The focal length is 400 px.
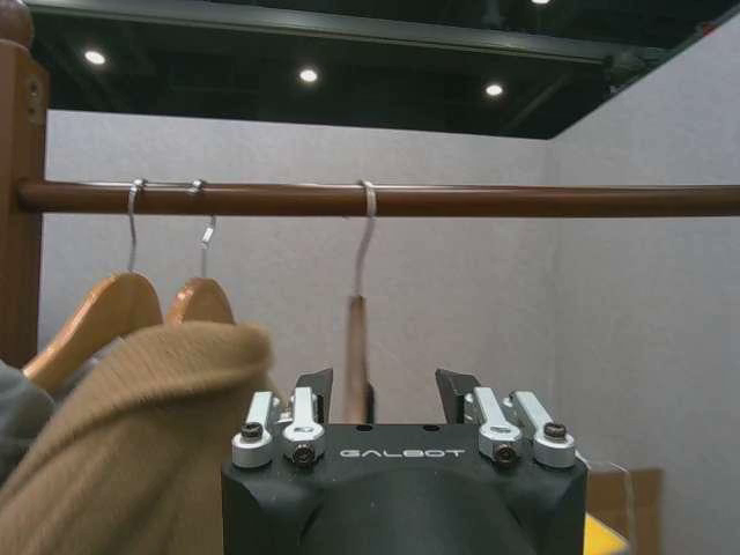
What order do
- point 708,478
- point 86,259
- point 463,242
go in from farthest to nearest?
point 463,242 → point 86,259 → point 708,478

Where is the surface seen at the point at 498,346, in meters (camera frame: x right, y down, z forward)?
(0.329, 0.215, 1.024)

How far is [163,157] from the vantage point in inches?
34.63

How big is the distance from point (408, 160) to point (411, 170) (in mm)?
25

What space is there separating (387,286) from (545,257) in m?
0.44

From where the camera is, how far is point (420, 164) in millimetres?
937

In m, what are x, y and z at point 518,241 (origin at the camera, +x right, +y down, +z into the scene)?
(0.381, -0.054, 1.031)

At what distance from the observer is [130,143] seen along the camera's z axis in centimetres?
87.4

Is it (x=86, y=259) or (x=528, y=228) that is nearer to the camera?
(x=86, y=259)

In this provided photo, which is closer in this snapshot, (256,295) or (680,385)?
(680,385)

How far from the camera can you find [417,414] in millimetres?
973

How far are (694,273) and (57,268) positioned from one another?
1219 mm

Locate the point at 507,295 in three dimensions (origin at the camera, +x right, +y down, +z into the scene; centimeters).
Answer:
(34.7, 8.4, 101.8)

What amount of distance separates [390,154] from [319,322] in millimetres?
427

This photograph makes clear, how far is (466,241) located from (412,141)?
27.5 centimetres

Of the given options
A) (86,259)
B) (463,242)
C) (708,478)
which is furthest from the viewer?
(463,242)

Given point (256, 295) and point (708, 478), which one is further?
point (256, 295)

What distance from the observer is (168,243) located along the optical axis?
2.700ft

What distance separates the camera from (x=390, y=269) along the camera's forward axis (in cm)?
95.9

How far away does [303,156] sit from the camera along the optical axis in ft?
2.95

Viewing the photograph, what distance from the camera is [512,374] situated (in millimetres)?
1040

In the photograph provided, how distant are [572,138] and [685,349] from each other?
0.57 m

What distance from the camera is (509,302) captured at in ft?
3.35
